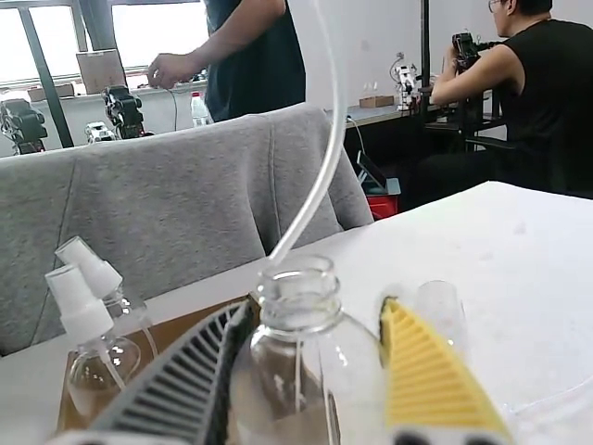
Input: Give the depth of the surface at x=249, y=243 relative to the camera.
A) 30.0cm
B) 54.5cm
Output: B
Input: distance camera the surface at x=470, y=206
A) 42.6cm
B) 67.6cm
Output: B
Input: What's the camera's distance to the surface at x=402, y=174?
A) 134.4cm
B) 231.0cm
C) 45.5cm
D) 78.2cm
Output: B
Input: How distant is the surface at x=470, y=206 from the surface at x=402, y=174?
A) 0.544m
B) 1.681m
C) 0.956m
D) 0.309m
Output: B
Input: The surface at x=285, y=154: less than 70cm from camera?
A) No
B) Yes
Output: B
